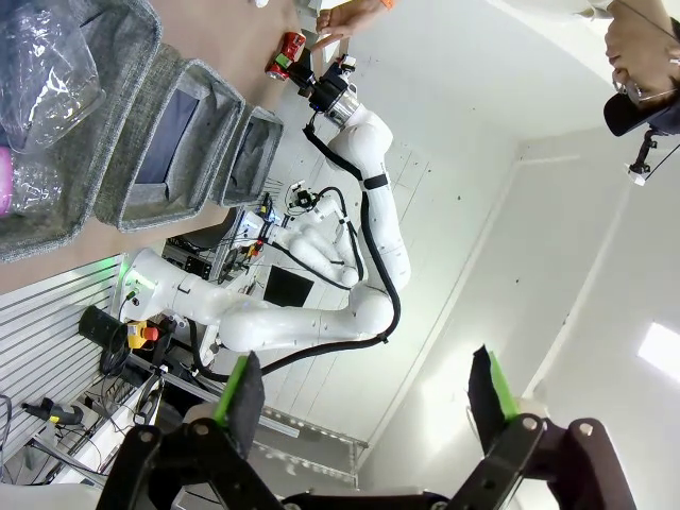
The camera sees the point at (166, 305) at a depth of 0.925 m.
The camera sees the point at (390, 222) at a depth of 0.857 m.
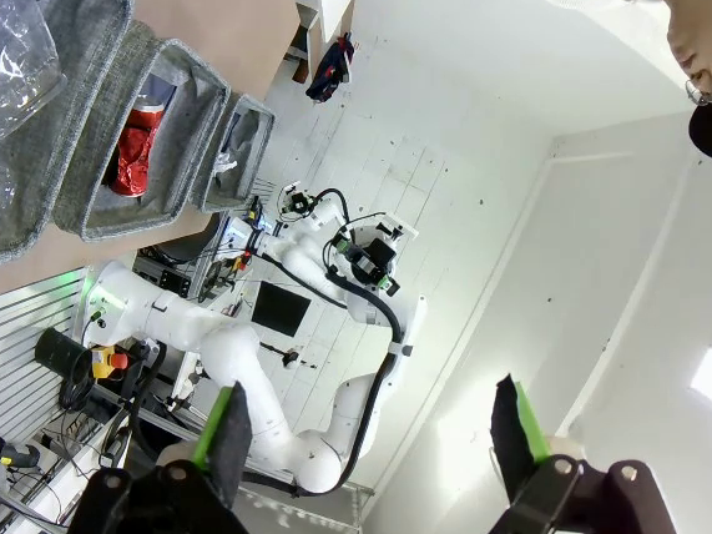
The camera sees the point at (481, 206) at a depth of 3.859 m.
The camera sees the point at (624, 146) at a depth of 2.642 m.
